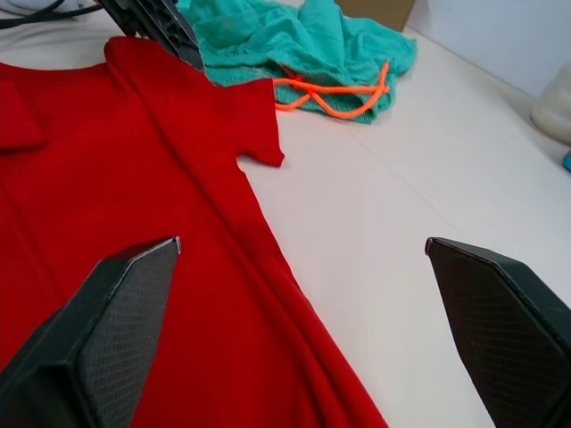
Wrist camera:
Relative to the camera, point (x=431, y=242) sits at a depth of 10.2 centimeters.
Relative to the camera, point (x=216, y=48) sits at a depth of 39.8 centimeters.
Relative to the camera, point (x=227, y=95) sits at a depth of 34.0 centimeters.
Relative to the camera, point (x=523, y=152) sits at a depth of 41.0 centimeters.
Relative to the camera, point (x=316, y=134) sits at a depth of 34.1 centimeters.
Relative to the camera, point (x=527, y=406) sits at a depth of 6.2 centimeters.
